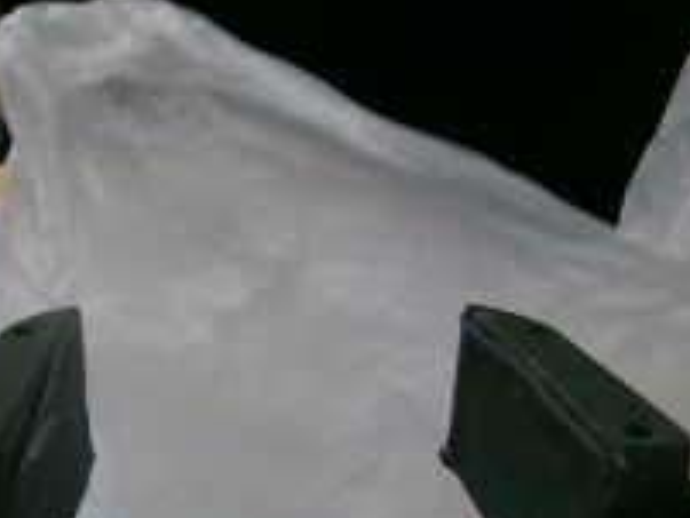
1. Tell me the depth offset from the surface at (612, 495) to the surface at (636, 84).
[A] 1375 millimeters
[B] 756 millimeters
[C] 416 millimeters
B
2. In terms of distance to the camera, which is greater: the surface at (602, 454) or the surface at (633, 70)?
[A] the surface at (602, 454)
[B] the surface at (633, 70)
B
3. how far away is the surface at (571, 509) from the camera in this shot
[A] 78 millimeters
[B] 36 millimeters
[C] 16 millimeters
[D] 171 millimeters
A
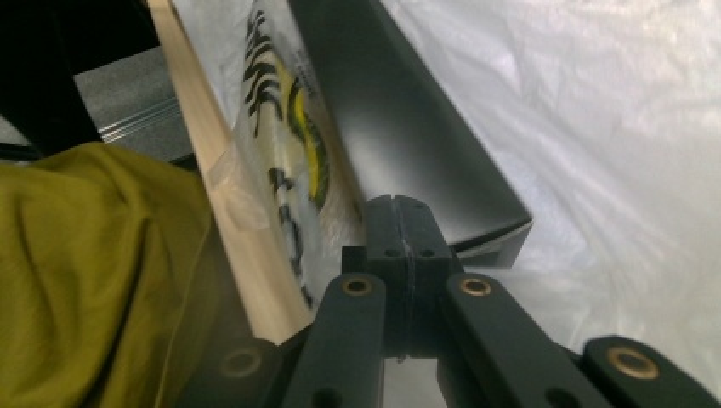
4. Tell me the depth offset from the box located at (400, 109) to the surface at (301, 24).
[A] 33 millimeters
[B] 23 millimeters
A
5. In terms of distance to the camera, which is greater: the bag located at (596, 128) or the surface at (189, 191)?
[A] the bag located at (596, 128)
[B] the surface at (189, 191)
B
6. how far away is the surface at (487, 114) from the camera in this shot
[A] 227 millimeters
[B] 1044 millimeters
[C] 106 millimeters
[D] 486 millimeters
A
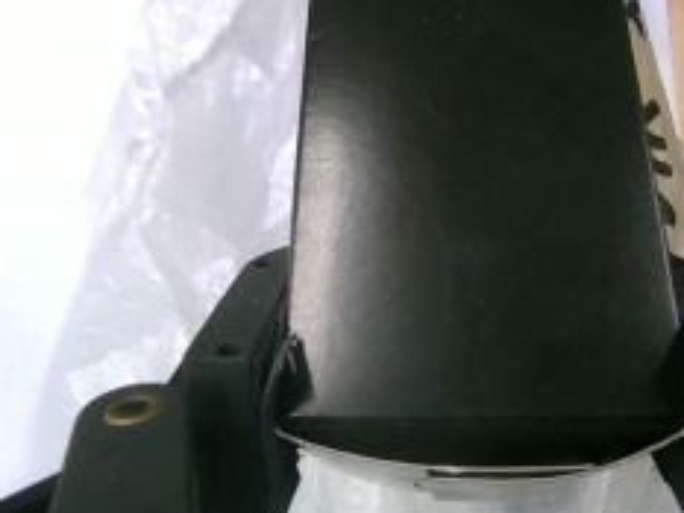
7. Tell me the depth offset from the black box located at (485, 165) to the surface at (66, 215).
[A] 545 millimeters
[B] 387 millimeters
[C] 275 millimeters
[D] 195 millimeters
D
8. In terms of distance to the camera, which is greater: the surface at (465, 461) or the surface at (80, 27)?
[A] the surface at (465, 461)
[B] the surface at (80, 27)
B
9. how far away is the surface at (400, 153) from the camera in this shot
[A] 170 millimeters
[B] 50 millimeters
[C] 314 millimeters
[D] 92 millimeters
D
